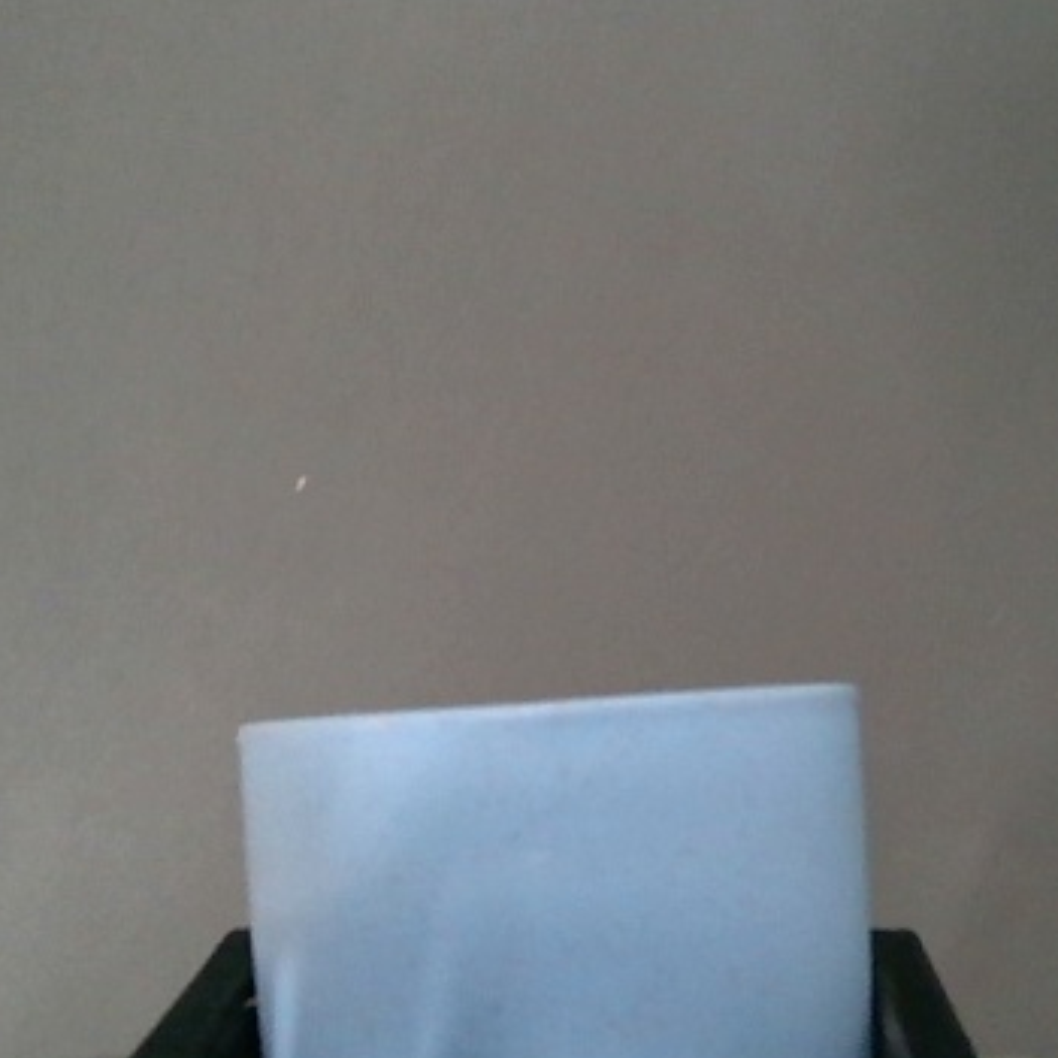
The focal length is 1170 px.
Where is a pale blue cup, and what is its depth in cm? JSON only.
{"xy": [563, 932], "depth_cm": 11.4}
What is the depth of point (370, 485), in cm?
48.5
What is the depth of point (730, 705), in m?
0.120
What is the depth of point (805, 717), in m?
0.128
